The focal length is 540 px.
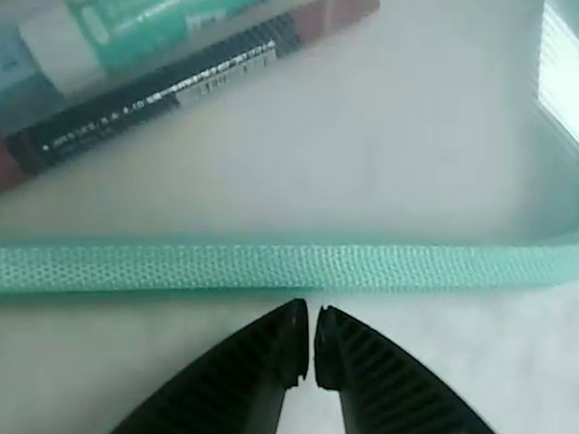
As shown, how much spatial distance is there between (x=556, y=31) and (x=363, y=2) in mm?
64

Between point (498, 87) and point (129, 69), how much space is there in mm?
108

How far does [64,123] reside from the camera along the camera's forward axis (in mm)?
150

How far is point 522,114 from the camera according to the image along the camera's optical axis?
164 millimetres

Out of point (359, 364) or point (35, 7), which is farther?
point (35, 7)

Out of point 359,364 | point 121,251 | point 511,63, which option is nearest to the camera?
point 359,364

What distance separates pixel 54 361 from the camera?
14.4cm

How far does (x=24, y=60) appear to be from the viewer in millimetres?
152

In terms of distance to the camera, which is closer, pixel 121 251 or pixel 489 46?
pixel 121 251

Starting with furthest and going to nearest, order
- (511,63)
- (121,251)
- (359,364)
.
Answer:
(511,63) → (121,251) → (359,364)

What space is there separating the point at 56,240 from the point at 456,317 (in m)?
0.113

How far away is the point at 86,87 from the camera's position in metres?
0.153

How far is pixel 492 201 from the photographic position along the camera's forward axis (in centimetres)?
15.9

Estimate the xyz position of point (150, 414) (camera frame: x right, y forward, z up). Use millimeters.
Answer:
(-25, 97, -35)

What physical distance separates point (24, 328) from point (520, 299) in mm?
136

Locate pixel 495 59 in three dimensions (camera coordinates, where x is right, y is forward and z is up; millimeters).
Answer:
(64, 166, 49)

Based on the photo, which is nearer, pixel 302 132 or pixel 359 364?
pixel 359 364

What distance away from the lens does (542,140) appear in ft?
0.534

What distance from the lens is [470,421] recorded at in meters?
0.089

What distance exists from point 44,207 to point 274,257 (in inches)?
2.54

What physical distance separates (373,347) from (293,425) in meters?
0.043

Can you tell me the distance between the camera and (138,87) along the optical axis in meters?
0.153

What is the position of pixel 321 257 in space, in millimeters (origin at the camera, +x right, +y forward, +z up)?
(8, 139, -11)
